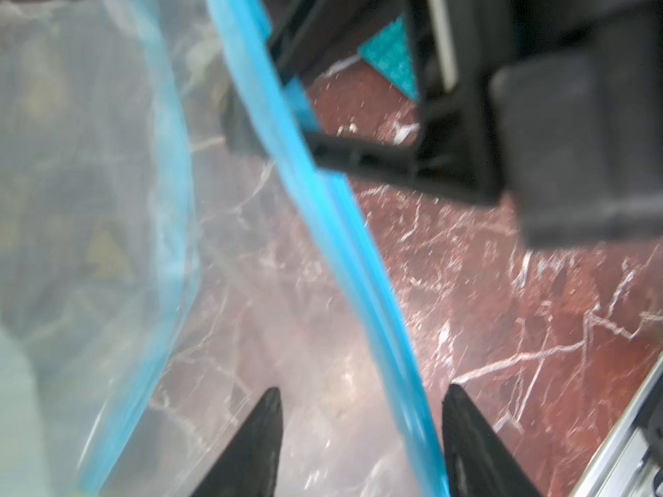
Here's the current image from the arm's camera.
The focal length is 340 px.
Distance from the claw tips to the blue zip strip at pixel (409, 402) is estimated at 1.4 centimeters.
